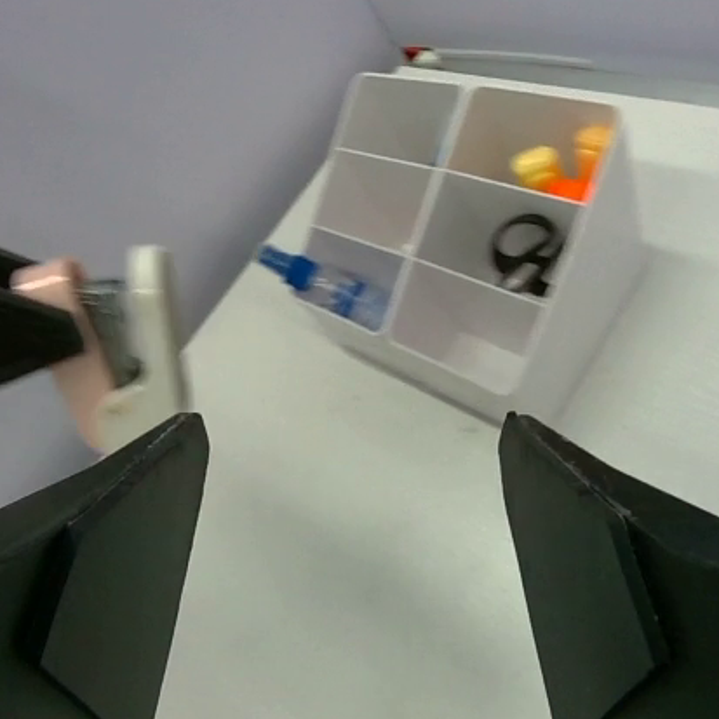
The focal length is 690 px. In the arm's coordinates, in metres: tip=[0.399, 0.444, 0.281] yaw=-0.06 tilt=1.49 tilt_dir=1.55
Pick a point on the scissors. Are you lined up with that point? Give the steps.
Scissors: pixel (526, 244)
Spot straight below the gripper: (601, 654)
Offset right in the image ~ 0.015 m (as if seen from straight overhead; perspective puts the point's pixel left of the landing spot)
Offset up in the image ~ 0.204 m
Image right, in the arm's axes = (cos(yaw), sin(yaw)) = (cos(-0.06), sin(-0.06)) = (0.998, -0.060)
Image up, in the arm's axes = (-sin(yaw), cos(yaw)) = (0.060, 0.998)
Move = offset right * image right + offset up * image up = 0.015 * (0.998, -0.060) + 0.204 * (0.060, 0.998) = (0.027, 0.203) m
Target = tip + move = (0.399, 0.444) + (0.027, 0.203) = (0.426, 0.647) m
Length of the move = sqrt(0.027**2 + 0.203**2) = 0.205 m
Lined up (within 0.02 m)? 0.205 >= 0.02, so no
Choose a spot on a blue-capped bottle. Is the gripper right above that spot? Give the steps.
Blue-capped bottle: pixel (329, 288)
Spot straight below the gripper: (601, 654)
Offset right in the image ~ -0.123 m
Offset up in the image ~ 0.235 m
Image right, in the arm's axes = (cos(yaw), sin(yaw)) = (cos(-0.06), sin(-0.06)) = (0.998, -0.060)
Image up, in the arm's axes = (-sin(yaw), cos(yaw)) = (0.060, 0.998)
Move = offset right * image right + offset up * image up = -0.123 * (0.998, -0.060) + 0.235 * (0.060, 0.998) = (-0.109, 0.242) m
Target = tip + move = (0.399, 0.444) + (-0.109, 0.242) = (0.290, 0.686) m
Length of the move = sqrt((-0.109)**2 + 0.242**2) = 0.265 m
Lined up (within 0.02 m)? 0.265 >= 0.02, so no
